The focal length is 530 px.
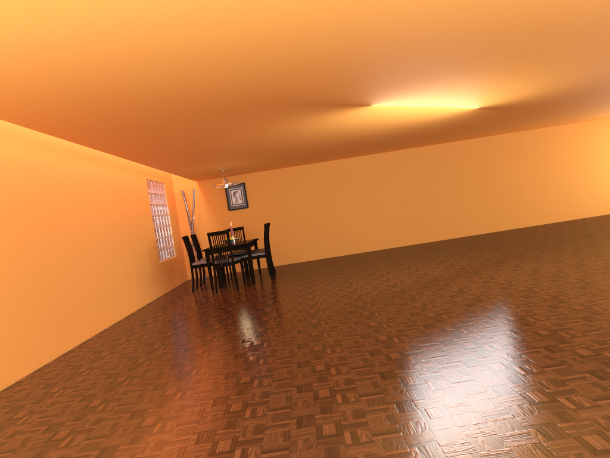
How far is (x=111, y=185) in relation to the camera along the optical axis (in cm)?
627

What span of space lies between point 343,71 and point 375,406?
2.08 m

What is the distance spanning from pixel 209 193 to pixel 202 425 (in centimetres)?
737

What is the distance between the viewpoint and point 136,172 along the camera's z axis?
24.2 feet

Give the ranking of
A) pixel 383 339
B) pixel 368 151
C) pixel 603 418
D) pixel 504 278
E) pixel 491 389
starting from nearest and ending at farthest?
pixel 603 418, pixel 491 389, pixel 383 339, pixel 504 278, pixel 368 151

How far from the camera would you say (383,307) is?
433 centimetres

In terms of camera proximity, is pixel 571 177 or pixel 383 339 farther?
pixel 571 177

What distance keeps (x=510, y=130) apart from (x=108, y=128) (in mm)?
7083

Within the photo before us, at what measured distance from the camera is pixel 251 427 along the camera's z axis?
7.32 feet

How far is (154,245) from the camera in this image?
7.68 m

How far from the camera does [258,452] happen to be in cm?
199

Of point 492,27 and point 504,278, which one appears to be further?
point 504,278

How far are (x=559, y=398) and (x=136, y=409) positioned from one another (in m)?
1.97

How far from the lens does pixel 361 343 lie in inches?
131

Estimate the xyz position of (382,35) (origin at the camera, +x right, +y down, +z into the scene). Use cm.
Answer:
(40, -101, 276)

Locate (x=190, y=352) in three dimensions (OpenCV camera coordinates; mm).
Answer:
(-820, 884, 3797)

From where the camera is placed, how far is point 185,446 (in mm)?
2145

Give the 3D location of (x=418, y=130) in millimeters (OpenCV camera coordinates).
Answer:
(1504, -1306, 6999)

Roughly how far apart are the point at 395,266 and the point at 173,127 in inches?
144

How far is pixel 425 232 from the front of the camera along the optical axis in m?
9.52

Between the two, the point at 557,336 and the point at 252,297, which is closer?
the point at 557,336

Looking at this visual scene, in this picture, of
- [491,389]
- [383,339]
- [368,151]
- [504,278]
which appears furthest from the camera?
[368,151]

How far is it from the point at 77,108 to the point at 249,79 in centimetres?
108
